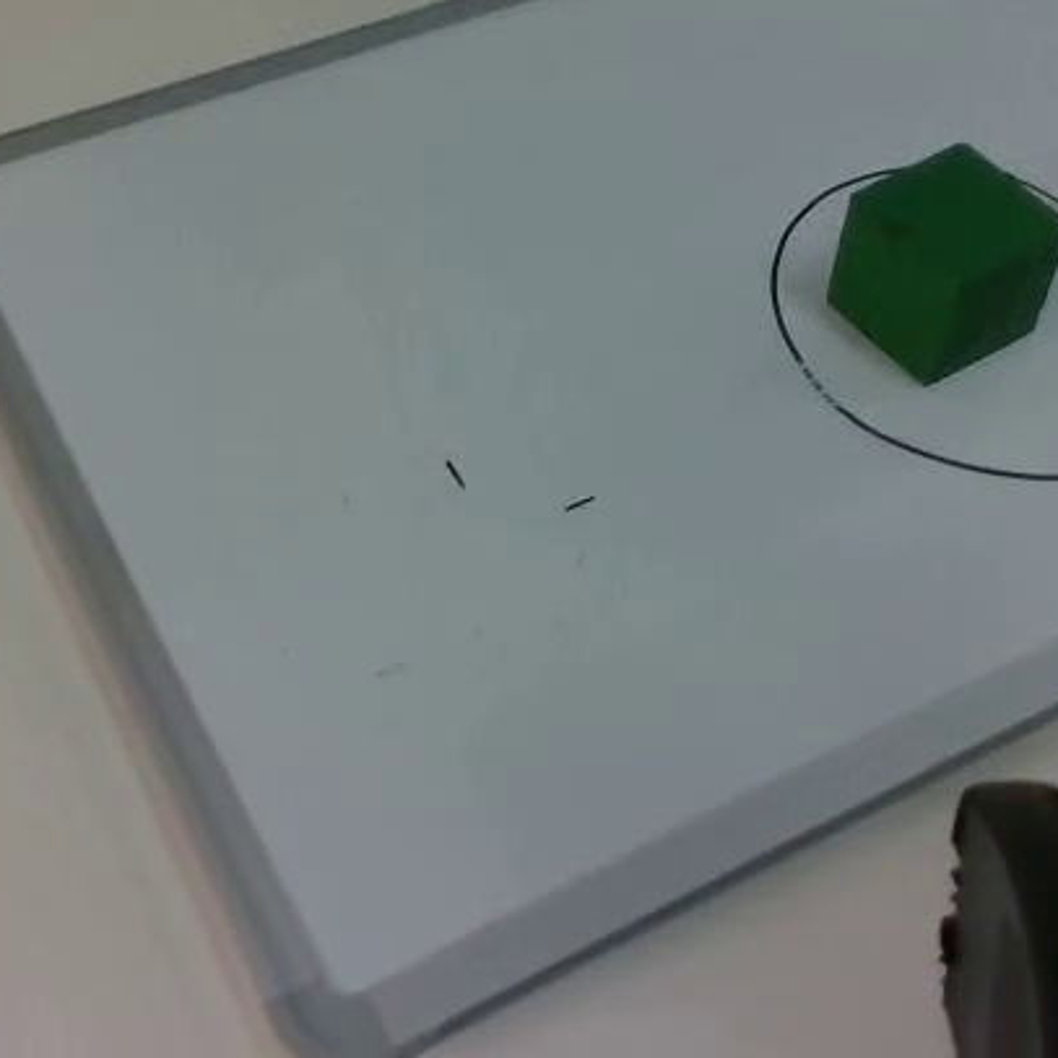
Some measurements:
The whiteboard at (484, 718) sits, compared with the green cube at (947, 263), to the left in the photo.
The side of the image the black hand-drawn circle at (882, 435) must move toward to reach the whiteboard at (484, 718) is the left.
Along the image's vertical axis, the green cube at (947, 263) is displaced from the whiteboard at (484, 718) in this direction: up.
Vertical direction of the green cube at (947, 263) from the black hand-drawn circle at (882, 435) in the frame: up
